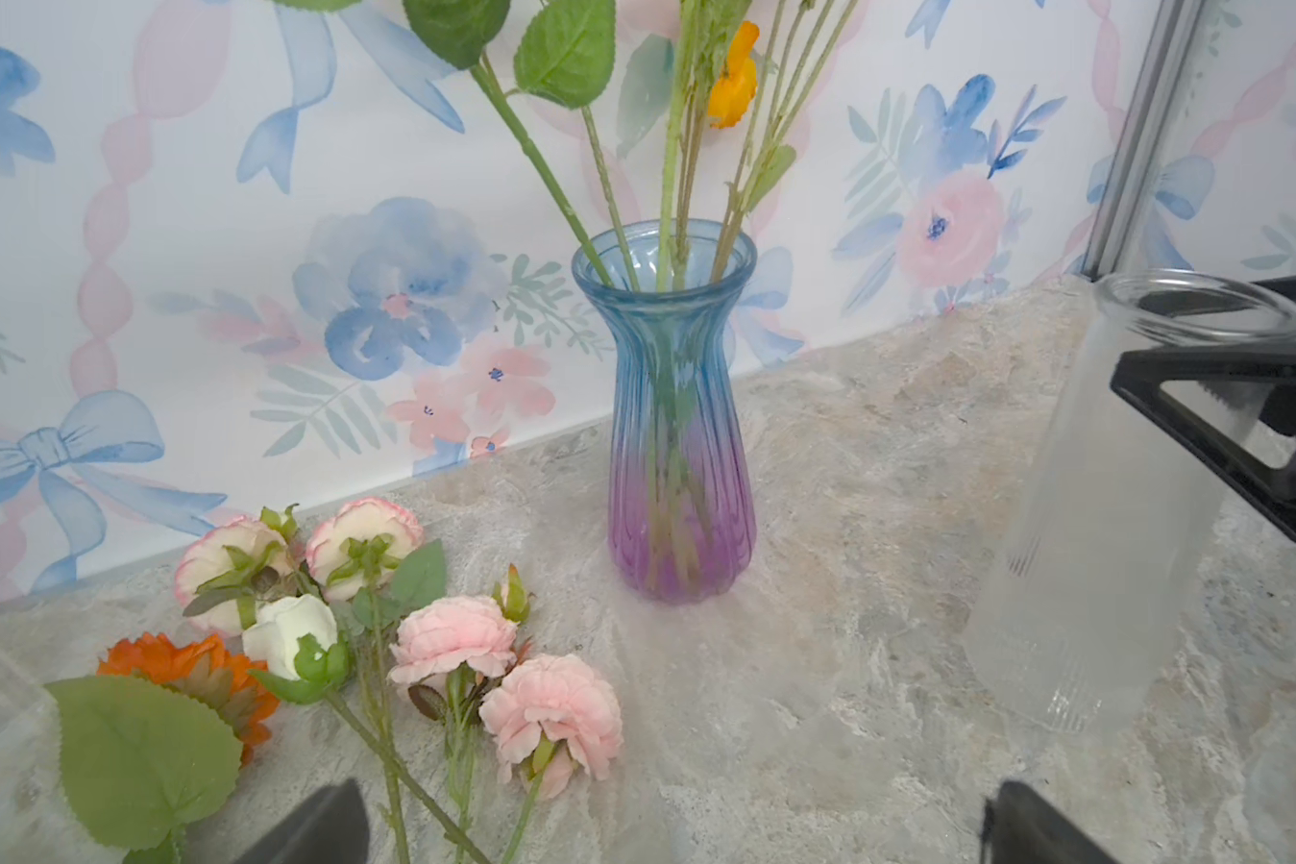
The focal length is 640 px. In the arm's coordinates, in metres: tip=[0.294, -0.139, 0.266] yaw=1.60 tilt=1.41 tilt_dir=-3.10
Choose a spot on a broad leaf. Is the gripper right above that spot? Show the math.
Broad leaf: pixel (145, 747)
Where the gripper would land: below the picture
Offset right in the picture ≈ -0.276 m
Offset up in the picture ≈ 0.138 m
Picture right, in the arm's axes = (cos(yaw), sin(yaw)) = (cos(1.60), sin(1.60)) = (-0.029, 1.000)
Picture up, in the arm's axes = (-sin(yaw), cos(yaw)) = (-1.000, -0.029)
Move = offset right × picture right + offset up × picture up = -0.276 × (-0.029, 1.000) + 0.138 × (-1.000, -0.029) = (-0.130, -0.280) m
Goal = tip + move = (0.294, -0.139) + (-0.130, -0.280) = (0.164, -0.419) m
Length of the move = √((-0.130)² + (-0.280)²) = 0.309 m
Lined up (within 0.02 m)? 0.309 ≥ 0.02, so no
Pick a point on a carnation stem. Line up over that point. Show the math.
Carnation stem: pixel (376, 742)
Where the gripper would land: below the picture
Offset right in the picture ≈ -0.187 m
Offset up in the picture ≈ 0.168 m
Picture right, in the arm's axes = (cos(yaw), sin(yaw)) = (cos(1.60), sin(1.60)) = (-0.029, 1.000)
Picture up, in the arm's axes = (-sin(yaw), cos(yaw)) = (-1.000, -0.029)
Move = offset right × picture right + offset up × picture up = -0.187 × (-0.029, 1.000) + 0.168 × (-1.000, -0.029) = (-0.163, -0.192) m
Goal = tip + move = (0.294, -0.139) + (-0.163, -0.192) = (0.131, -0.331) m
Length of the move = √((-0.163)² + (-0.192)²) = 0.252 m
Lined up before the move (within 0.02 m)? 0.252 ≥ 0.02, so no
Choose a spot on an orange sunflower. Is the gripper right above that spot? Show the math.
Orange sunflower: pixel (203, 670)
Where the gripper would land: below the picture
Offset right in the picture ≈ -0.272 m
Offset up in the picture ≈ 0.181 m
Picture right, in the arm's axes = (cos(yaw), sin(yaw)) = (cos(1.60), sin(1.60)) = (-0.029, 1.000)
Picture up, in the arm's axes = (-sin(yaw), cos(yaw)) = (-1.000, -0.029)
Move = offset right × picture right + offset up × picture up = -0.272 × (-0.029, 1.000) + 0.181 × (-1.000, -0.029) = (-0.173, -0.277) m
Goal = tip + move = (0.294, -0.139) + (-0.173, -0.277) = (0.121, -0.416) m
Length of the move = √((-0.173)² + (-0.277)²) = 0.327 m
Lined up (within 0.02 m)? 0.327 ≥ 0.02, so no
